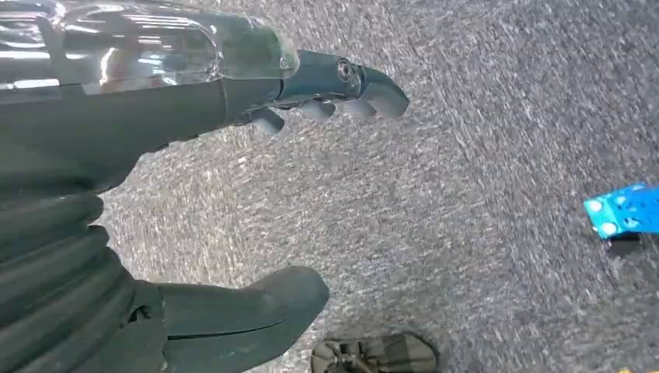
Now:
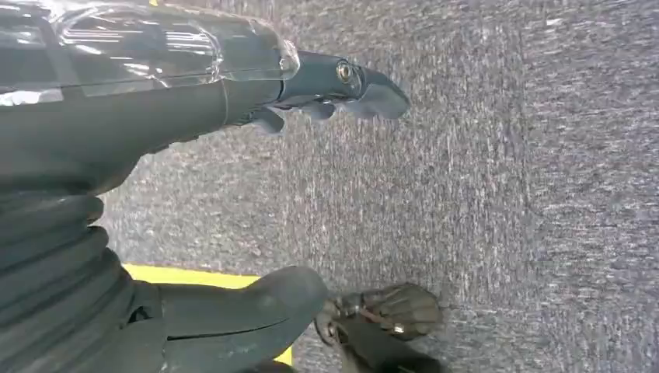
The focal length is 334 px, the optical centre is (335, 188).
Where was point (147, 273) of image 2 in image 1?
hidden
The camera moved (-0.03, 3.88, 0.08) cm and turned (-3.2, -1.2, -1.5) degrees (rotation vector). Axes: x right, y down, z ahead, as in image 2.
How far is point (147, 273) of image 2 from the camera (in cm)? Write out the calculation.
Match in image 1: hidden, so can't triangulate
Depth ≈ 77.8 cm
